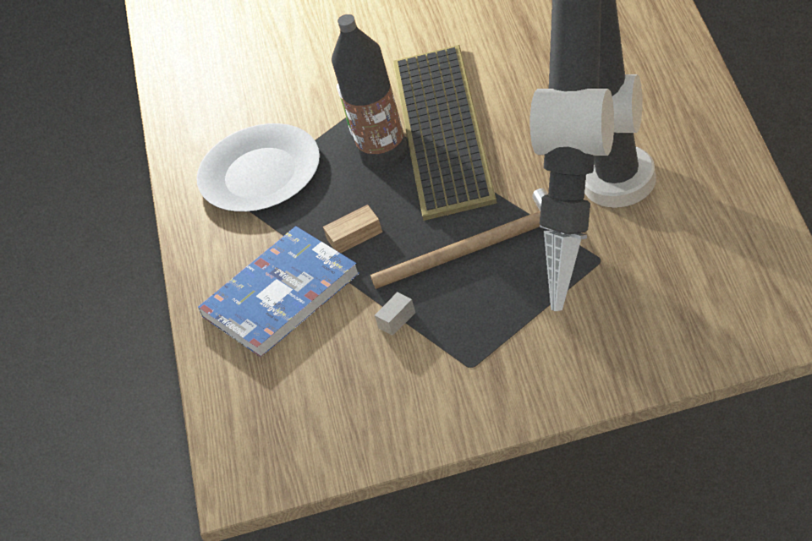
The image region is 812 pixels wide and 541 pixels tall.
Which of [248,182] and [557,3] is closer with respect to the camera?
[557,3]

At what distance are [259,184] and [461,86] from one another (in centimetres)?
41.2

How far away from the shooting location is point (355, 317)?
10.508 ft

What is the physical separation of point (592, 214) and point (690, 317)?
29.7 cm

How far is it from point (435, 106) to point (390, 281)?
1.402ft

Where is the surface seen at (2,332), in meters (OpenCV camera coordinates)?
(-0.968, 0.149, 4.619)

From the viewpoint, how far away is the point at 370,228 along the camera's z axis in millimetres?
3311

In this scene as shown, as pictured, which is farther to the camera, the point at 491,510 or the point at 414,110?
the point at 491,510

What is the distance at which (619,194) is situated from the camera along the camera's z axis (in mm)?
3231

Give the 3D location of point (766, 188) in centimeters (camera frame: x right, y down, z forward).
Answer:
(60.2, -13.6, 321.6)

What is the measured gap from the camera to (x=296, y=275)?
128.40 inches

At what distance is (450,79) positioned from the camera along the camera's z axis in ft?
11.631

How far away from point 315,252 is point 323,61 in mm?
543

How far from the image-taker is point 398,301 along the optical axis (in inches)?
124.43

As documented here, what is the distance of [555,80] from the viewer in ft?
9.122

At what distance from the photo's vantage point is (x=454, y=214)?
10.901 ft

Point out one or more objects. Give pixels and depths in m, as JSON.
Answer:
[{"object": "hammer", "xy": [461, 247], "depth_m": 3.231}, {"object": "plate", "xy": [258, 166], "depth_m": 3.506}]

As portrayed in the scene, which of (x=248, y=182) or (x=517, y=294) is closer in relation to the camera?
(x=517, y=294)
